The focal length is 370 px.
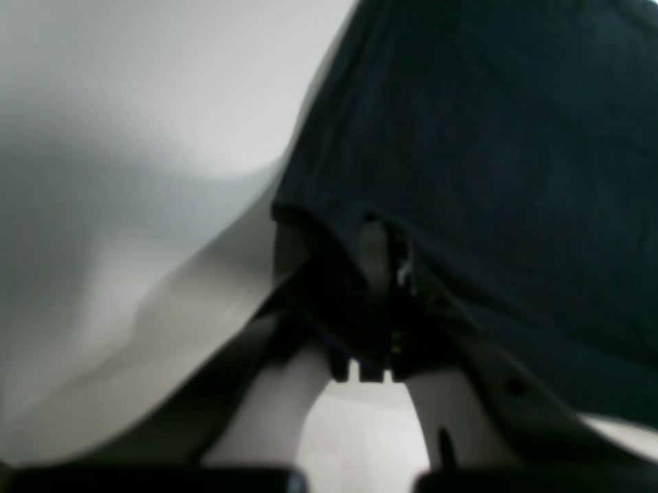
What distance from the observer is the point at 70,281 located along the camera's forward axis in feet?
0.579

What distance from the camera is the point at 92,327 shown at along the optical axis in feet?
0.566

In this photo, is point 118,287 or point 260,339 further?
point 118,287

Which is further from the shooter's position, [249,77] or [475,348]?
[249,77]

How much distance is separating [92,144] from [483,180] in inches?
8.52

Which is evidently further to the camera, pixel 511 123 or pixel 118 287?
pixel 511 123

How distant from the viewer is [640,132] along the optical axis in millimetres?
273

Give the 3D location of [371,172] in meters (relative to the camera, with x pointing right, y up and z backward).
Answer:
(0.025, 0.042, -0.214)

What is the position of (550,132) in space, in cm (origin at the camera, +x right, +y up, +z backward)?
(15.8, 8.1, -25.1)

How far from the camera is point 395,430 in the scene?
7.06 inches

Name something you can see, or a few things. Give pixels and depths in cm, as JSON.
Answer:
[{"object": "T-shirt", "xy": [569, 170], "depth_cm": 24.6}]

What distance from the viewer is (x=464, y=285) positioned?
19.4cm

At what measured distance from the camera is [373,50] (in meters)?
0.236

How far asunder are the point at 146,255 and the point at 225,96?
9.5cm

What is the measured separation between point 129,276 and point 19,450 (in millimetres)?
78

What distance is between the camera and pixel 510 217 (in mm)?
224

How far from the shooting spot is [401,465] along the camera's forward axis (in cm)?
17.7

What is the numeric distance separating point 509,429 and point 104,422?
171 millimetres
